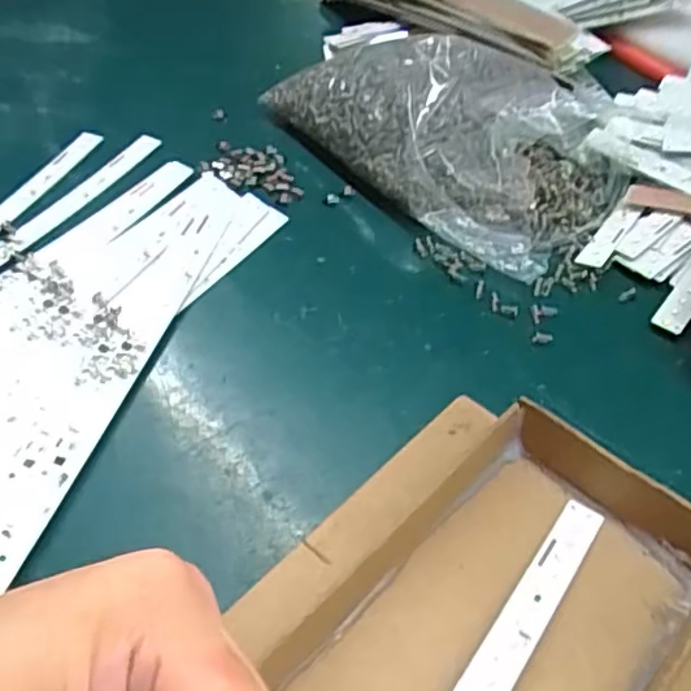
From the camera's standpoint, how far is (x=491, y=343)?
0.427 meters

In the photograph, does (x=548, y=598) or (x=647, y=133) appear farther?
(x=647, y=133)

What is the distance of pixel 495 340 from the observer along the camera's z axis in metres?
0.428

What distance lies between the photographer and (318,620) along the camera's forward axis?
11.10 inches

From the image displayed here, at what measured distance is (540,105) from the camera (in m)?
0.513

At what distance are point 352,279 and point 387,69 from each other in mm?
183

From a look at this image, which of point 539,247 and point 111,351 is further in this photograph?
point 539,247

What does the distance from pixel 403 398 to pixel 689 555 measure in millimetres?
158

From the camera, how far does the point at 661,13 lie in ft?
2.241

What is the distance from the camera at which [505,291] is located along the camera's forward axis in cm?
45.4

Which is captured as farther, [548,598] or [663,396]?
[663,396]

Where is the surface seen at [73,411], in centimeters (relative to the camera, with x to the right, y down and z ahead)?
(-13.9, 3.4, 37.0)

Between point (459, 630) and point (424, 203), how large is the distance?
288 mm

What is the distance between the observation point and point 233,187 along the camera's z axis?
1.709 feet

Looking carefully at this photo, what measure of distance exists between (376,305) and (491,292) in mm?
73

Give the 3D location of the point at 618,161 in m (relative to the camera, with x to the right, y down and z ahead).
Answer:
(0.196, -0.132, 0.519)

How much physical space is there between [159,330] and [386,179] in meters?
0.196

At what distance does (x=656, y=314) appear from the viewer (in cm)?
43.5

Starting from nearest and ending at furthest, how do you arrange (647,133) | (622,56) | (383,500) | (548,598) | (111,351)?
(548,598) → (383,500) → (111,351) → (647,133) → (622,56)

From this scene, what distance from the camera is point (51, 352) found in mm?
403

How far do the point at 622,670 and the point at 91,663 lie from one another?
0.758ft

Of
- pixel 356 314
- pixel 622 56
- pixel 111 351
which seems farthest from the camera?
pixel 622 56

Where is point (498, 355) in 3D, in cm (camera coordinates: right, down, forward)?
(8.8, 0.6, 41.8)
